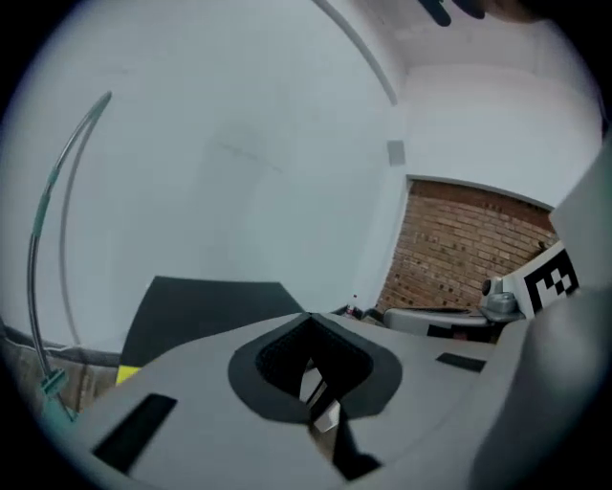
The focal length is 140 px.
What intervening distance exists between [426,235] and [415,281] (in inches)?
16.58

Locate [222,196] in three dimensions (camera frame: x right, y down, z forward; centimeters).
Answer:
(-26.4, -14.7, 40.2)

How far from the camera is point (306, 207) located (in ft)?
2.093

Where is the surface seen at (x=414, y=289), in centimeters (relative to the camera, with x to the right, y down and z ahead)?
(96.9, 41.3, 109.4)

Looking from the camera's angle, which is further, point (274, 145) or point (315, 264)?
point (315, 264)

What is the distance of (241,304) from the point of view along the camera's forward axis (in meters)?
0.347

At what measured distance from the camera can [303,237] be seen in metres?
0.676

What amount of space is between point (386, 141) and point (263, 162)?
1177 mm

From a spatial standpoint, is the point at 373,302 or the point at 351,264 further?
the point at 373,302

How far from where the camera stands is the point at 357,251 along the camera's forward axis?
1.086 meters

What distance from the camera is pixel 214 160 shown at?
1.160 ft

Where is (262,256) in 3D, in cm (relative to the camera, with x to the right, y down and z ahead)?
(-17.6, 5.3, 55.7)

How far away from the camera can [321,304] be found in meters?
0.957

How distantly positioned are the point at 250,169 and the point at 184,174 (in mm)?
205

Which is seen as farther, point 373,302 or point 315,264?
point 373,302

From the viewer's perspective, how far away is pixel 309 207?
0.649m

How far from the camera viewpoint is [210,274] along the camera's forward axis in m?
0.437

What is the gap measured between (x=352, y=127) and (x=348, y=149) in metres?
0.150

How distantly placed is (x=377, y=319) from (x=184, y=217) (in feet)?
5.433

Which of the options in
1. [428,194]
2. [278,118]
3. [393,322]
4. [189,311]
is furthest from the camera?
[428,194]

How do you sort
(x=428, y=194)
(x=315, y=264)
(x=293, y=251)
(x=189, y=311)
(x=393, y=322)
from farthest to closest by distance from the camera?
(x=428, y=194) > (x=315, y=264) > (x=293, y=251) > (x=189, y=311) > (x=393, y=322)

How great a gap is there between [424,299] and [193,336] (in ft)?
4.985

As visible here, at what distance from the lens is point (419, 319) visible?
4.07 inches
